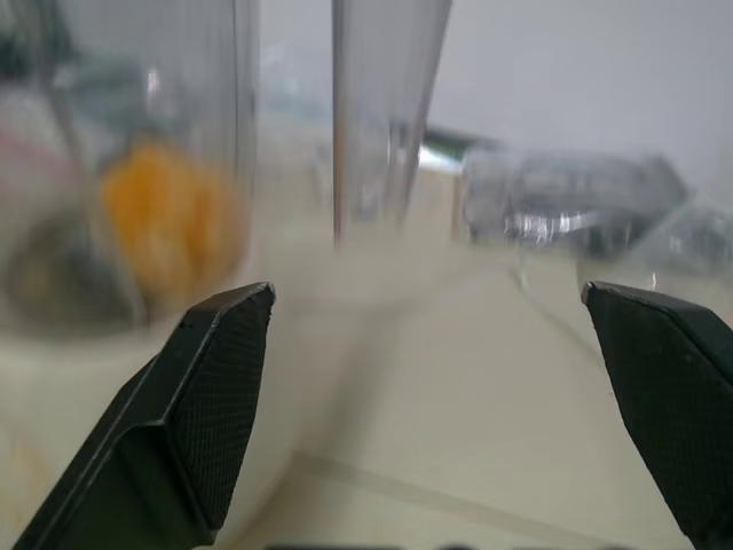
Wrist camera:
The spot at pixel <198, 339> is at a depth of 7 cm.
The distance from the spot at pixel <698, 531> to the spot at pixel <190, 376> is 8 cm.
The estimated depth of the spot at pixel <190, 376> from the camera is 6 cm.
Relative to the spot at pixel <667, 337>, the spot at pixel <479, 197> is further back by 39 cm.
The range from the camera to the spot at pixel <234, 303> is 8 cm.
